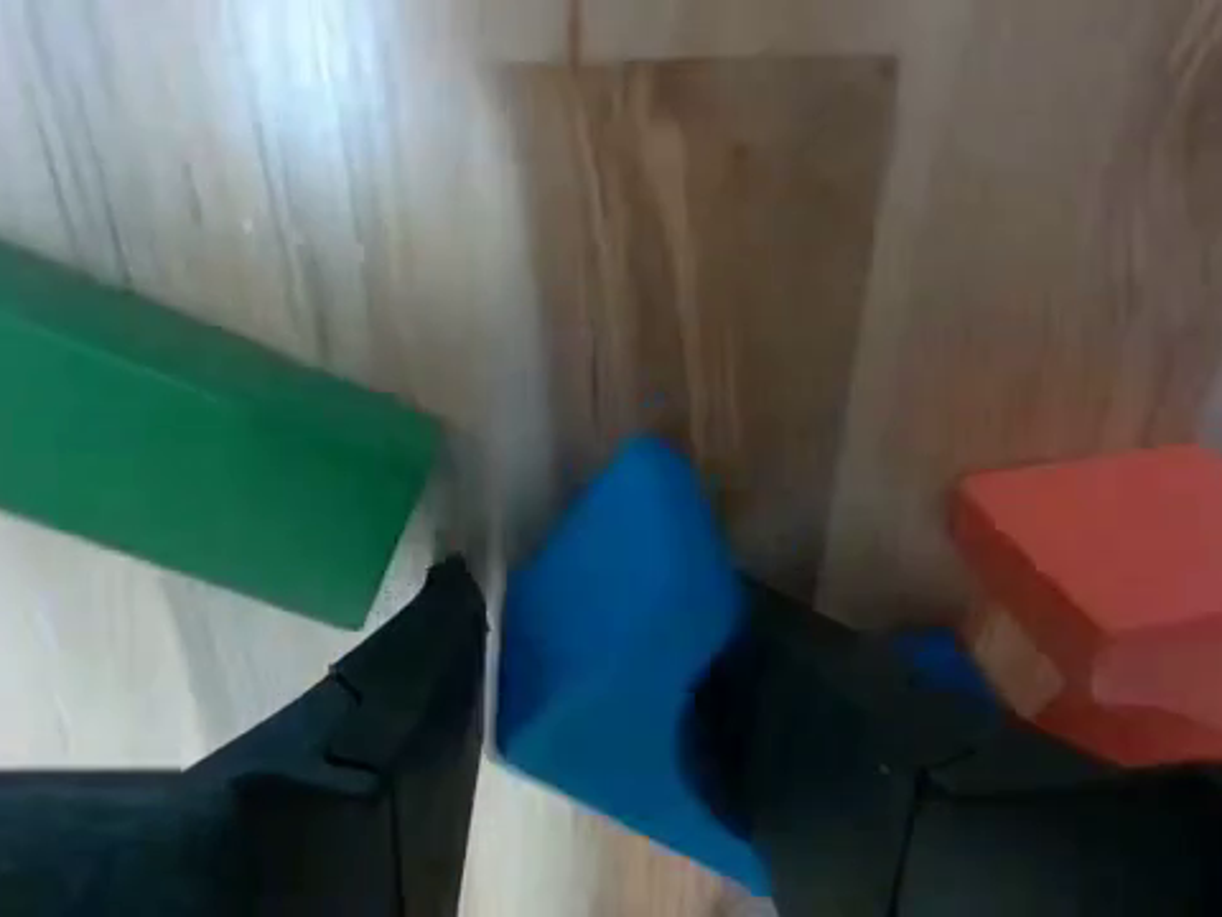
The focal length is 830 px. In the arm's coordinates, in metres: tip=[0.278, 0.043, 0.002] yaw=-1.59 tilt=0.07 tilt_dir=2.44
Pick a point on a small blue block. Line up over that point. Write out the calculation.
Small blue block: pixel (602, 648)
Spot straight below the gripper: (590, 611)
Offset right in the image ≈ 0.000 m
Offset up in the image ≈ 0.008 m, ignoring height (the point only appears below the landing spot because of the viewpoint)
Image right, in the arm's axes = (cos(yaw), sin(yaw)) = (cos(-1.59), sin(-1.59)) = (-0.019, -1.000)
Image up, in the arm's axes = (-sin(yaw), cos(yaw)) = (1.000, -0.019)
Move = offset right * image right + offset up * image up = 0.000 * (-0.019, -1.000) + 0.008 * (1.000, -0.019) = (0.008, 0.000) m
New position = tip + move = (0.278, 0.043) + (0.008, 0.000) = (0.286, 0.043) m
Length of the move = sqrt(0.008^2 + 0.000^2) = 0.008 m
Lined up to begin with (within 0.02 m)? 0.008 < 0.02, so yes
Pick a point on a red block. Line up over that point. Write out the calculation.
Red block: pixel (1144, 574)
Spot straight below the gripper: (590, 611)
Offset right in the image ≈ 0.055 m
Offset up in the image ≈ 0.017 m
Image right, in the arm's axes = (cos(yaw), sin(yaw)) = (cos(-1.59), sin(-1.59)) = (-0.019, -1.000)
Image up, in the arm's axes = (-sin(yaw), cos(yaw)) = (1.000, -0.019)
Move = offset right * image right + offset up * image up = 0.055 * (-0.019, -1.000) + 0.017 * (1.000, -0.019) = (0.016, -0.055) m
New position = tip + move = (0.278, 0.043) + (0.016, -0.055) = (0.294, -0.012) m
Length of the move = sqrt(0.016^2 + (-0.055)^2) = 0.057 m
Lined up to begin with (within 0.02 m)? 0.057 >= 0.02, so no
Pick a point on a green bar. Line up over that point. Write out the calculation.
Green bar: pixel (49, 383)
Spot straight below the gripper: (590, 611)
Offset right in the image ≈ -0.058 m
Offset up in the image ≈ 0.035 m
Image right, in the arm's axes = (cos(yaw), sin(yaw)) = (cos(-1.59), sin(-1.59)) = (-0.019, -1.000)
Image up, in the arm's axes = (-sin(yaw), cos(yaw)) = (1.000, -0.019)
Move = offset right * image right + offset up * image up = -0.058 * (-0.019, -1.000) + 0.035 * (1.000, -0.019) = (0.036, 0.057) m
New position = tip + move = (0.278, 0.043) + (0.036, 0.057) = (0.314, 0.100) m
Length of the move = sqrt(0.036^2 + 0.057^2) = 0.067 m
Lined up to begin with (within 0.02 m)? 0.067 >= 0.02, so no
